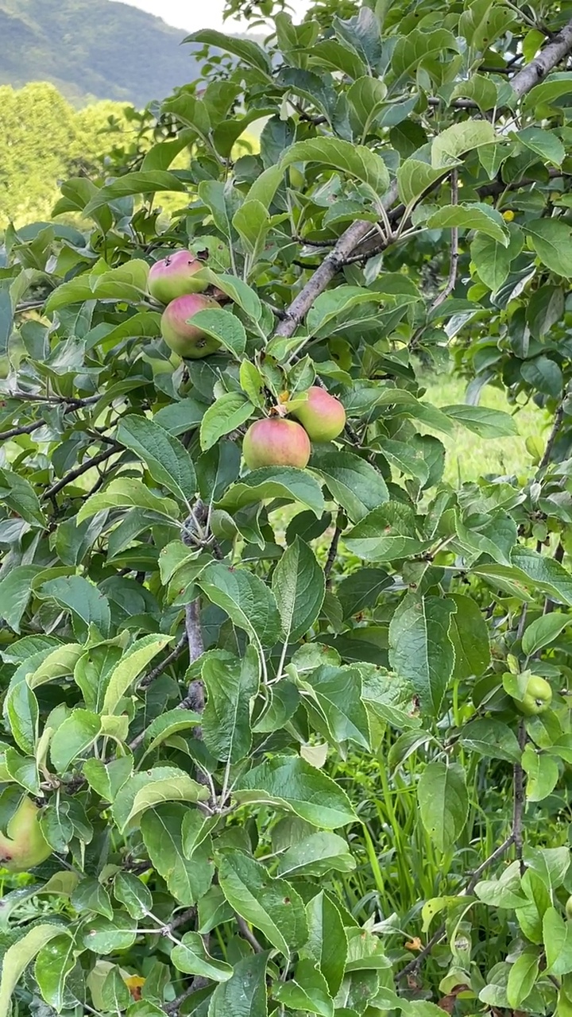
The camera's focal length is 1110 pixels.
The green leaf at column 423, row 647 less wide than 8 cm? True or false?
True.
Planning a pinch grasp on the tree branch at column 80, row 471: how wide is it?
About 1.0 cm, judging by the image.
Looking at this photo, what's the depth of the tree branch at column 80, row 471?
I'd say 123.2 cm.
